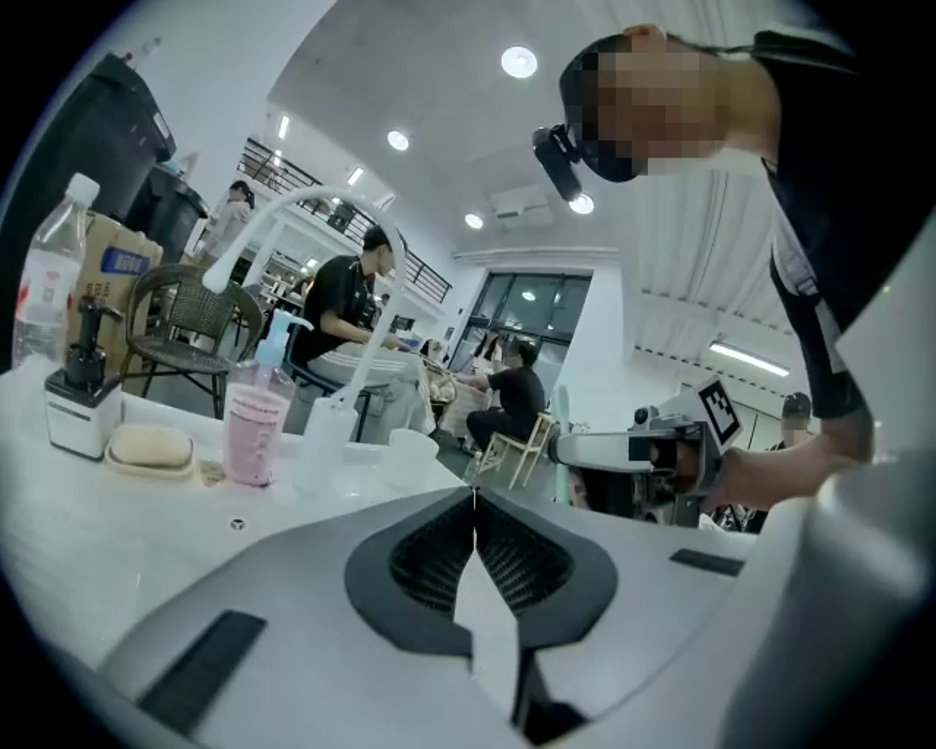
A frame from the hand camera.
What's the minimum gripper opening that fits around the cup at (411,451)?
2.8 inches

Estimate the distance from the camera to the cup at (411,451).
12.4 inches

